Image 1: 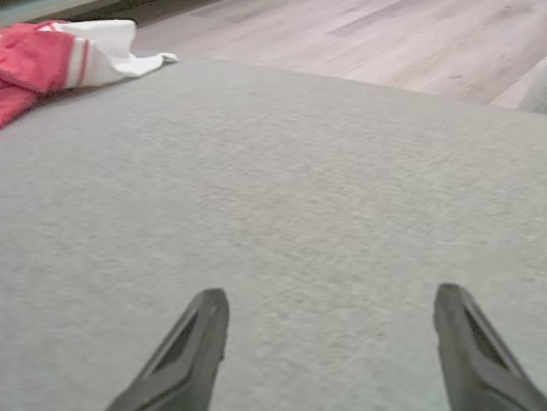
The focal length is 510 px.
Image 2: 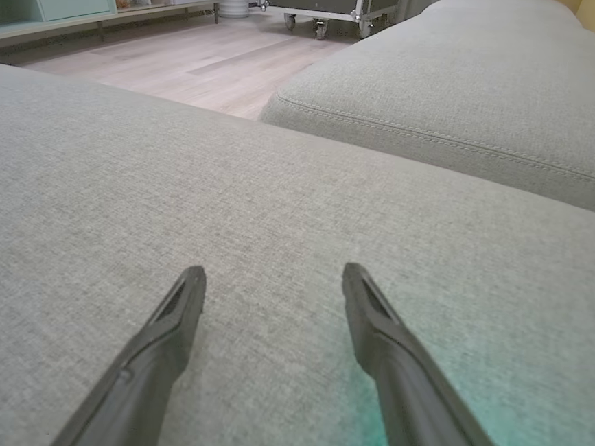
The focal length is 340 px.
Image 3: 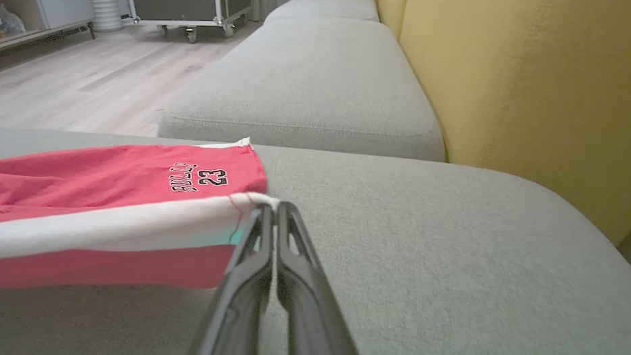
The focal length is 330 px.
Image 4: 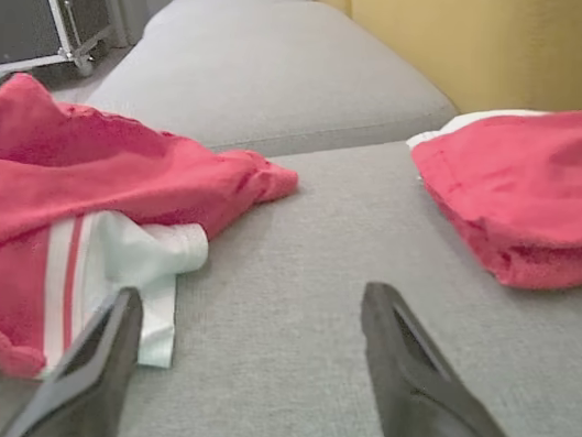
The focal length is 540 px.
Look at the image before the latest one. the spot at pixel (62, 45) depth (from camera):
2.40 metres
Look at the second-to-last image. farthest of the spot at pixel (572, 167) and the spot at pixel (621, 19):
the spot at pixel (572, 167)
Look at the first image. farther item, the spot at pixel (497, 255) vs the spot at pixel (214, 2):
the spot at pixel (214, 2)
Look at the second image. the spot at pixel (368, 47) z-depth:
0.58 metres
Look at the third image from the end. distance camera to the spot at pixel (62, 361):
0.09 metres
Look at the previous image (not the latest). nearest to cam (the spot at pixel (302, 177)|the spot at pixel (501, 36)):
the spot at pixel (302, 177)
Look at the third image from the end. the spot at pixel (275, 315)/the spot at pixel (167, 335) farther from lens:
the spot at pixel (275, 315)
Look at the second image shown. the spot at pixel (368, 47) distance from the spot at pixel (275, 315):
0.58 metres
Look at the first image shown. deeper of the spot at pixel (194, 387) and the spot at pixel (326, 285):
the spot at pixel (326, 285)
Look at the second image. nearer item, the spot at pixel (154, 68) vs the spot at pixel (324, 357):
the spot at pixel (324, 357)
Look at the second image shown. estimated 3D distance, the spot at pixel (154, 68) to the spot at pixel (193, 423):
1.94 metres
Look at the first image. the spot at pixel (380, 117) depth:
0.32 metres
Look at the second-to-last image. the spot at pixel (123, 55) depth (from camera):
2.20 metres
